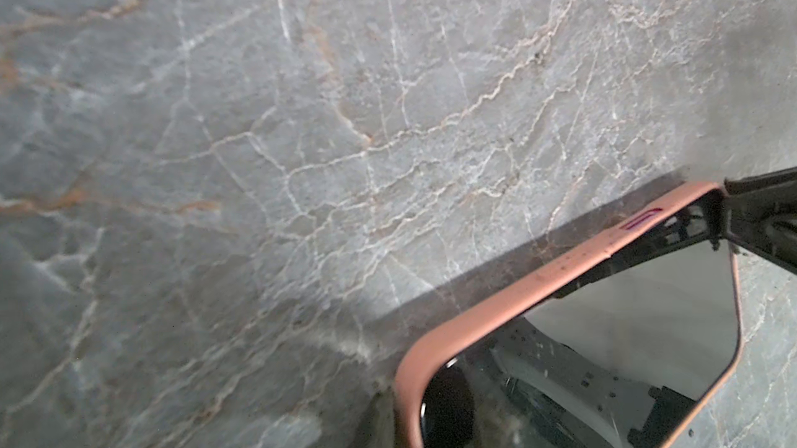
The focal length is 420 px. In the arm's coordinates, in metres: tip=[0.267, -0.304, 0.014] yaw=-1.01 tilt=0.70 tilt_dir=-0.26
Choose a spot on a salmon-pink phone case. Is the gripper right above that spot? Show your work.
Salmon-pink phone case: pixel (486, 316)
Spot straight below the gripper: (425, 411)
Error right in the image ~ 0.018 m
Error up in the image ~ 0.017 m
Image right, in the arm's axes = (cos(yaw), sin(yaw)) = (cos(-1.01), sin(-1.01)) = (0.532, -0.847)
Image up, in the arm's axes = (-sin(yaw), cos(yaw)) = (0.847, 0.532)
Move = error right * image right + error up * image up = 0.018 * (0.532, -0.847) + 0.017 * (0.847, 0.532) = (0.024, -0.006) m
Goal = tip + move = (0.267, -0.304) + (0.024, -0.006) = (0.291, -0.310) m
Distance to move = sqrt(0.024**2 + (-0.006)**2) = 0.025 m
Lined up (within 0.02 m)? 0.025 >= 0.02, so no
